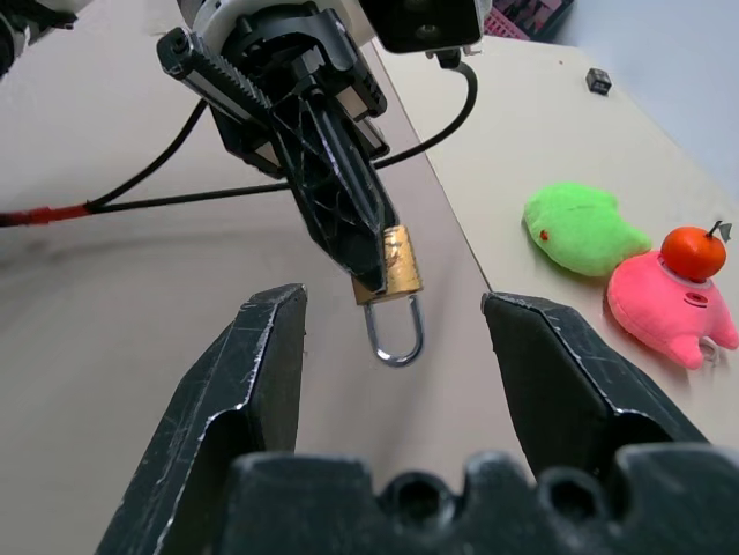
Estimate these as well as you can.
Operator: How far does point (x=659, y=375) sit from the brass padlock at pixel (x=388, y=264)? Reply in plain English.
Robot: Point (x=659, y=375) lies at a distance from the brass padlock at pixel (x=388, y=264) of about 299 millimetres.
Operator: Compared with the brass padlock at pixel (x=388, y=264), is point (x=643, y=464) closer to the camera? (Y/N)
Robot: Y
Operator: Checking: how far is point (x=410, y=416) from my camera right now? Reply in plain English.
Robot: The camera sees point (x=410, y=416) at a depth of 278 millimetres.
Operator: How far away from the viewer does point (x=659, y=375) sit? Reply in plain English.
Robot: The depth of point (x=659, y=375) is 343 millimetres.
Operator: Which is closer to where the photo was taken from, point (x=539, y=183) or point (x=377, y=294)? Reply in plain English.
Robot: Of point (x=539, y=183) and point (x=377, y=294), nearest the camera position is point (x=377, y=294).
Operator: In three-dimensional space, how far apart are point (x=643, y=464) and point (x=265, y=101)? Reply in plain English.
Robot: Point (x=643, y=464) and point (x=265, y=101) sit about 143 millimetres from each other.
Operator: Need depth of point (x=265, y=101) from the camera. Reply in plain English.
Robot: The distance between the lens and point (x=265, y=101) is 152 millimetres.
